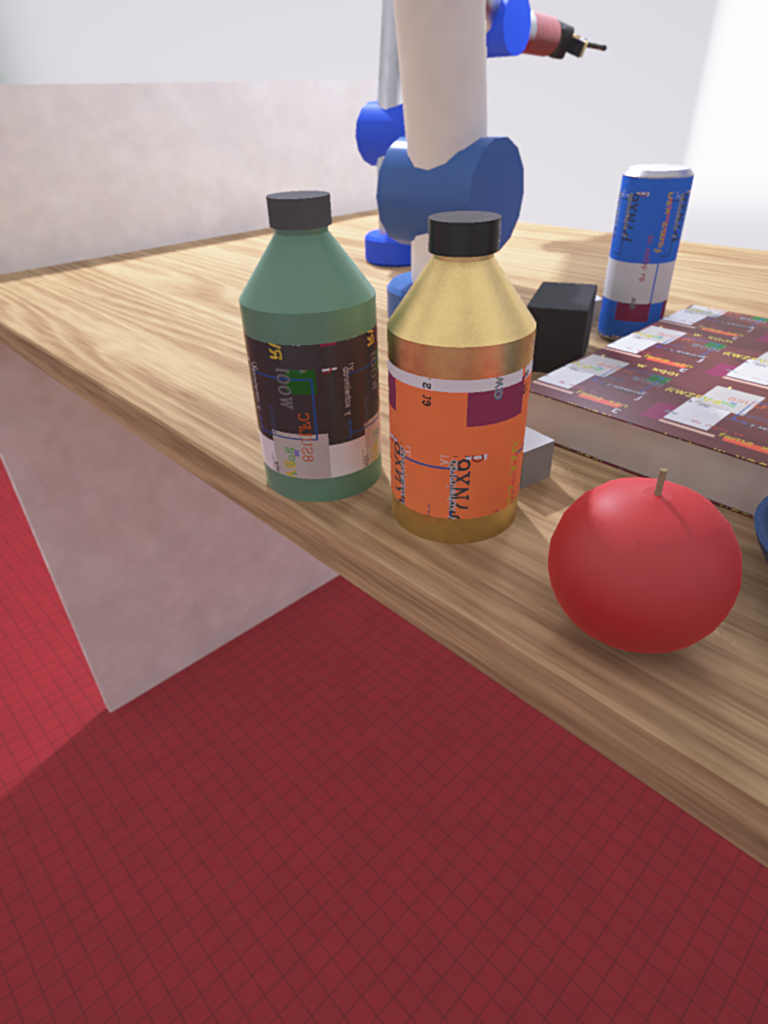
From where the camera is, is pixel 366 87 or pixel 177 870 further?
pixel 366 87

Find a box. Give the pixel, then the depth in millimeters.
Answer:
(561, 323), 468 millimeters

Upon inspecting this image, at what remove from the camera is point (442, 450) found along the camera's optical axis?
281mm

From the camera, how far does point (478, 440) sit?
277 millimetres

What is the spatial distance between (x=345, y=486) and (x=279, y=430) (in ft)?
0.156

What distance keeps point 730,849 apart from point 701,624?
3.435 ft

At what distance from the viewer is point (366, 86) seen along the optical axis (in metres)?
1.130

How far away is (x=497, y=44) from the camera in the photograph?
824mm

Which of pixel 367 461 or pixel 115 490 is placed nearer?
pixel 367 461

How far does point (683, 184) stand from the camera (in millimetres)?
471

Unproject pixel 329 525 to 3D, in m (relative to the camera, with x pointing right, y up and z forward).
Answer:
(-0.029, -0.007, 0.326)

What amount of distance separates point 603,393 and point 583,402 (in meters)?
0.020

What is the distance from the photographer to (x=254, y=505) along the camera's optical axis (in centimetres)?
37.9

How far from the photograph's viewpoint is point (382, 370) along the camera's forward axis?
0.508 meters

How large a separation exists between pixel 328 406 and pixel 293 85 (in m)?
0.984

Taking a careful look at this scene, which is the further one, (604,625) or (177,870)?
(177,870)

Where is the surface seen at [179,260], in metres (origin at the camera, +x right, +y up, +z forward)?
(-0.294, 0.362, 0.893)

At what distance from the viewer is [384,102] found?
73.7cm
